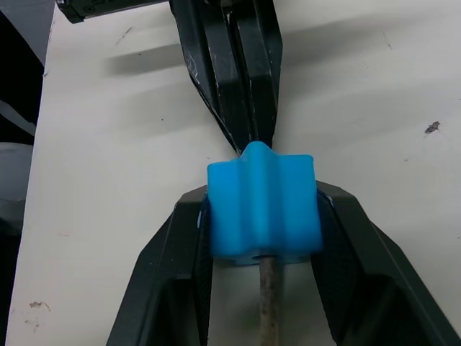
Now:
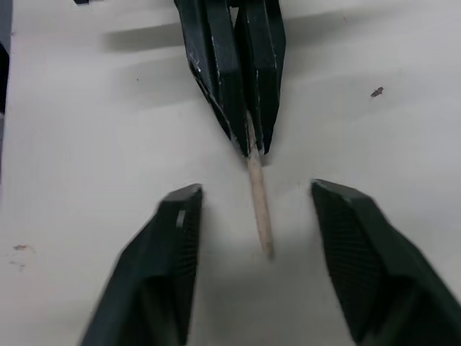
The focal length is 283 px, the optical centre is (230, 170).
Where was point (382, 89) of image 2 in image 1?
[437, 123]
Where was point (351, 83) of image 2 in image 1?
[400, 117]
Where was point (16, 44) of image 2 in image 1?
[47, 85]
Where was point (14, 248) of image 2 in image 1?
[30, 305]
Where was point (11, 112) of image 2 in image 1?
[38, 155]
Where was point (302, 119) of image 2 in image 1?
[343, 162]
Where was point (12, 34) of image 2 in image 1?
[45, 75]
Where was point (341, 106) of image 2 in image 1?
[389, 145]
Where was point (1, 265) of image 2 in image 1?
[16, 325]
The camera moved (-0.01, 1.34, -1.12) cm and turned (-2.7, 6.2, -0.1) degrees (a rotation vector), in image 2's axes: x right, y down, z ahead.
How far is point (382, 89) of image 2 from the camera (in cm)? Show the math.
Same point in image 1: (437, 123)
Lens distortion: small
With the camera's turn undone = (437, 123) rotated by (2.7, -6.2, 0.1) degrees = (395, 113)
Parallax in y = 113 - 89 = 24 px
Pixels from centre = 113 - 170 = -57 px
Depth = (focal length × move down - pixels from centre × move ahead) / parallax = (283 × 1.34 - (-57) × (-1.12)) / 24 = (379.22 - 63.84) / 24 = 315.38 / 24 = 13.1 cm
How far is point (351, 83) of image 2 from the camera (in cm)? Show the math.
Same point in image 1: (400, 117)
Lens distortion: small
With the camera's turn undone = (400, 117) rotated by (2.7, -6.2, 0.1) degrees = (362, 107)
Parallax in y = 107 - 83 = 24 px
Pixels from centre = 107 - 170 = -63 px
Depth = (focal length × move down - pixels from centre × move ahead) / parallax = (283 × 1.34 - (-63) × (-1.12)) / 24 = (379.22 - 70.56) / 24 = 308.66 / 24 = 12.9 cm
